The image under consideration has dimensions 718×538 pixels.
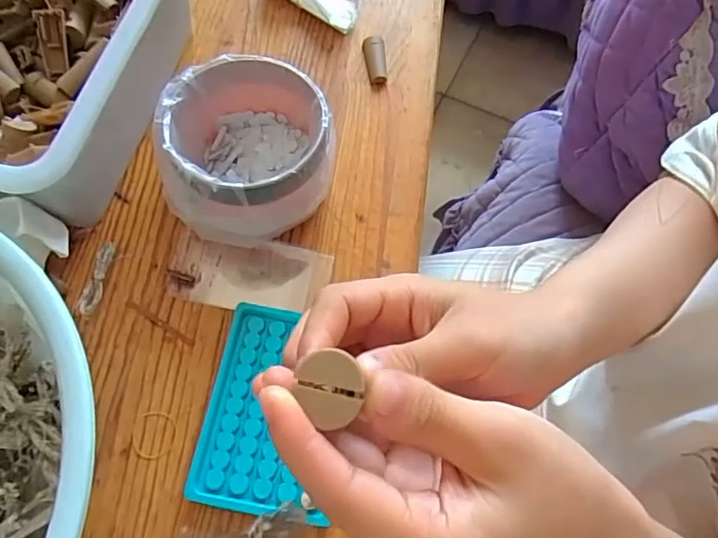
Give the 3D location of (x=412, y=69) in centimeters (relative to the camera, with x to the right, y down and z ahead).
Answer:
(5.0, -18.9, 51.2)

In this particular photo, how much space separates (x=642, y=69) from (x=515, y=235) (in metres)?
0.218

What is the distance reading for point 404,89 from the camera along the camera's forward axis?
50.1 cm

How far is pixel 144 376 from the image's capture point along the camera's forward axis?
398 mm

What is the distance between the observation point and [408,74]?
50.7 centimetres

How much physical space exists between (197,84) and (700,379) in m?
0.363

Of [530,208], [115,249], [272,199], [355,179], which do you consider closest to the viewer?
[272,199]

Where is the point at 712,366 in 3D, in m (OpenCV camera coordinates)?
(0.165, 0.044, 0.264)

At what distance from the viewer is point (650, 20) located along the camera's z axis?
39.4 cm

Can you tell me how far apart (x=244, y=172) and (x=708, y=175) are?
12.59 inches

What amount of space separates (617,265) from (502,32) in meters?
1.083

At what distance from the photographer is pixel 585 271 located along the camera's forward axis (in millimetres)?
269

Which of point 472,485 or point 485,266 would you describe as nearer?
point 472,485

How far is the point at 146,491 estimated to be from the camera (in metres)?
0.371

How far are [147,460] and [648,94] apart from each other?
0.445 meters

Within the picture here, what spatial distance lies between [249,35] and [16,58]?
0.670ft

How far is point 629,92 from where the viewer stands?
0.424m

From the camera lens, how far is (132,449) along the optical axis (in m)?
0.378

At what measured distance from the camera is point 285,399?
166 millimetres

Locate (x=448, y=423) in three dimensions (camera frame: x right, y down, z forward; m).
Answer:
(0.028, 0.048, 0.176)

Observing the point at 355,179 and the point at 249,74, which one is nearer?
the point at 249,74

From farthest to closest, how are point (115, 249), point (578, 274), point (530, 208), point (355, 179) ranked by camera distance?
1. point (530, 208)
2. point (355, 179)
3. point (115, 249)
4. point (578, 274)

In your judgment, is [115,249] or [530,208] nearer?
[115,249]
